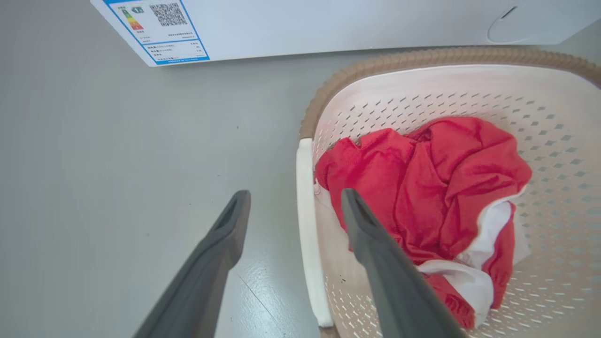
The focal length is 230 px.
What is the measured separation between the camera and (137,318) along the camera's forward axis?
0.266 metres

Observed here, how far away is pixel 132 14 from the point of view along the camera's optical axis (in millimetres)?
208

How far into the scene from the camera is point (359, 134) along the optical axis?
268 mm

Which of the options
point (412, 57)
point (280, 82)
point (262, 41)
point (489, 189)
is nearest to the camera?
point (412, 57)

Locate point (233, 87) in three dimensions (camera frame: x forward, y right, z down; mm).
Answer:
(309, -88, -100)

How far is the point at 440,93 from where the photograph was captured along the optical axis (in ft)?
0.681

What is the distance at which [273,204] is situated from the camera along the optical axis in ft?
0.950

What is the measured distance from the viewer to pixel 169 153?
295mm

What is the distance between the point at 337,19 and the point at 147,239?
0.336 meters

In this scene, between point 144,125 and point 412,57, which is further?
point 144,125

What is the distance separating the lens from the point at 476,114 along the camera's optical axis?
237mm

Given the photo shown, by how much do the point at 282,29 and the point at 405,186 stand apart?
0.707 feet

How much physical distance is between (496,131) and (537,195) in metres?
0.093

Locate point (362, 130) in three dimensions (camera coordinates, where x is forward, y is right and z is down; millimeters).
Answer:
(259, 73, -35)

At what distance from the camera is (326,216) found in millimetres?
275

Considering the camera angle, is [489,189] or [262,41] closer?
[489,189]

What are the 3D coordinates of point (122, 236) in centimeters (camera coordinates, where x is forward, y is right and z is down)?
(27.9, -21.9, 9.4)

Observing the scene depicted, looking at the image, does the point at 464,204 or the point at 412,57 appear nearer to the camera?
the point at 412,57

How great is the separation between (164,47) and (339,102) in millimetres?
214

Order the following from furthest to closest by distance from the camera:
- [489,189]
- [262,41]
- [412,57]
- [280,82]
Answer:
1. [280,82]
2. [262,41]
3. [489,189]
4. [412,57]

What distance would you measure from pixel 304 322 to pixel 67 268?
301 mm

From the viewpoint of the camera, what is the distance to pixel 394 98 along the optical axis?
209mm

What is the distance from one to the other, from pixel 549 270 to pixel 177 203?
430 millimetres
